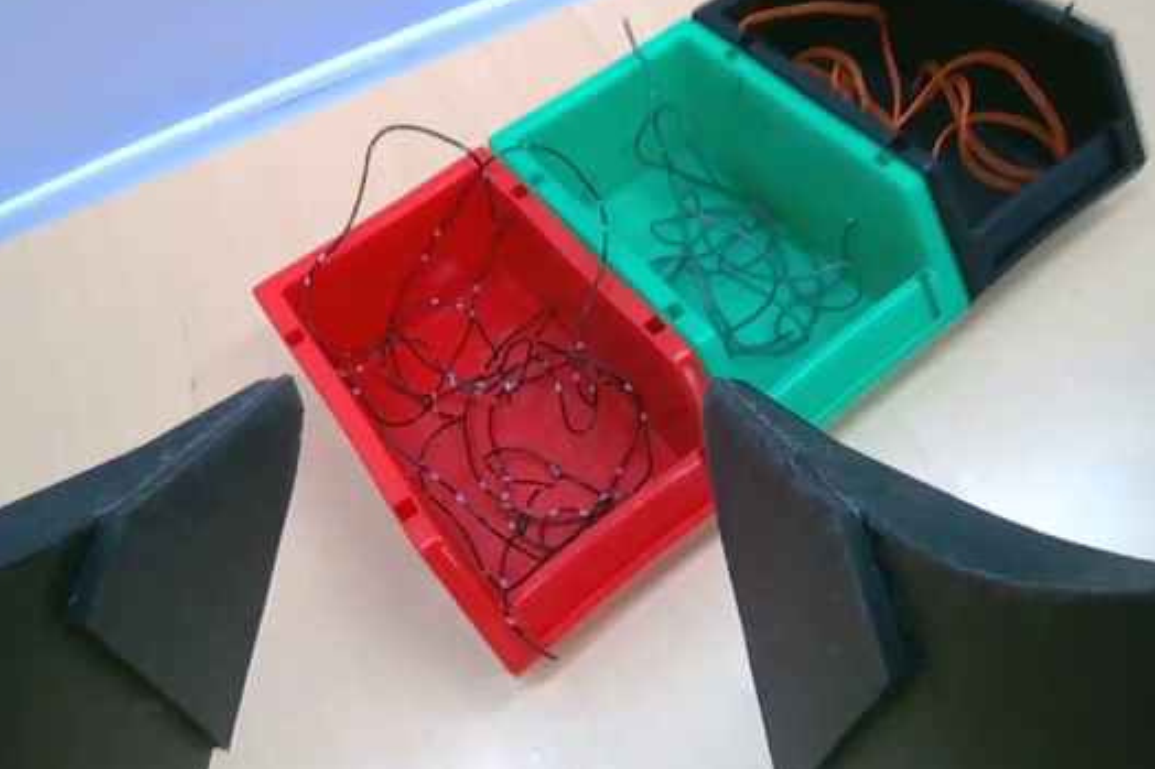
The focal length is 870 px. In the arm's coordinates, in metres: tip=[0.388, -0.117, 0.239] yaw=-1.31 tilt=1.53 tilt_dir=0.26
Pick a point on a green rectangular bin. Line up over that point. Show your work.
Green rectangular bin: at (691, 100)
Spot straight below the gripper: (610, 689)
Offset right in the picture ≈ 0.060 m
Offset up in the picture ≈ 0.259 m
Picture right, in the arm's axes = (cos(yaw), sin(yaw)) = (cos(-1.31), sin(-1.31)) = (0.258, -0.966)
Picture up, in the arm's axes = (-sin(yaw), cos(yaw)) = (0.966, 0.258)
Move = offset right × picture right + offset up × picture up = 0.060 × (0.258, -0.966) + 0.259 × (0.966, 0.258) = (0.266, 0.009) m
Goal = tip + move = (0.388, -0.117) + (0.266, 0.009) = (0.654, -0.108) m
Distance to move = √(0.266² + 0.009²) = 0.266 m
Lined up to begin with (within 0.02 m)? 0.266 ≥ 0.02, so no
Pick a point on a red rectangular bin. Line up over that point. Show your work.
Red rectangular bin: at (466, 267)
Spot straight below the gripper: (610, 689)
Offset right in the picture ≈ -0.054 m
Offset up in the picture ≈ 0.181 m
Picture right, in the arm's axes = (cos(yaw), sin(yaw)) = (cos(-1.31), sin(-1.31)) = (0.258, -0.966)
Picture up, in the arm's axes = (-sin(yaw), cos(yaw)) = (0.966, 0.258)
Move = offset right × picture right + offset up × picture up = -0.054 × (0.258, -0.966) + 0.181 × (0.966, 0.258) = (0.161, 0.099) m
Goal = tip + move = (0.388, -0.117) + (0.161, 0.099) = (0.549, -0.018) m
Distance to move = √(0.161² + 0.099²) = 0.189 m
Lined up to begin with (within 0.02 m)? 0.189 ≥ 0.02, so no
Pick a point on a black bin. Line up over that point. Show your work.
Black bin: at (946, 7)
Spot straight below the gripper: (610, 689)
Offset right in the picture ≈ 0.187 m
Offset up in the picture ≈ 0.286 m
Picture right, in the arm's axes = (cos(yaw), sin(yaw)) = (cos(-1.31), sin(-1.31)) = (0.258, -0.966)
Picture up, in the arm's axes = (-sin(yaw), cos(yaw)) = (0.966, 0.258)
Move = offset right × picture right + offset up × picture up = 0.187 × (0.258, -0.966) + 0.286 × (0.966, 0.258) = (0.325, -0.107) m
Goal = tip + move = (0.388, -0.117) + (0.325, -0.107) = (0.713, -0.224) m
Distance to move = √(0.325² + (-0.107)²) = 0.342 m
Lined up to begin with (within 0.02 m)? 0.342 ≥ 0.02, so no
